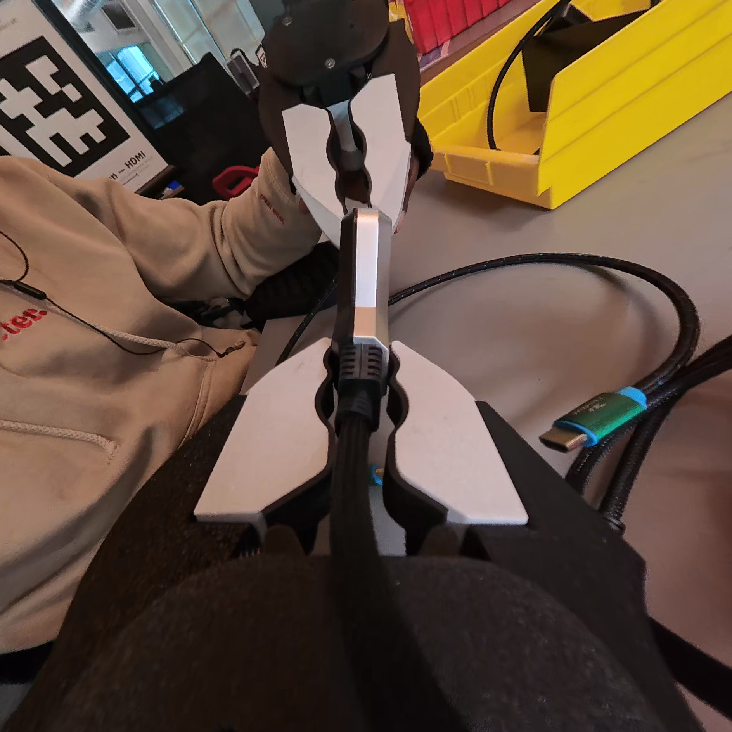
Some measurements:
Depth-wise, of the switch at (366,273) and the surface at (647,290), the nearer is the switch at (366,273).
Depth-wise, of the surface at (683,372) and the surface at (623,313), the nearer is the surface at (683,372).
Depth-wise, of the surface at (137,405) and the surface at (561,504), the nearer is the surface at (561,504).
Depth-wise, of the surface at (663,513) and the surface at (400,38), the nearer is the surface at (663,513).
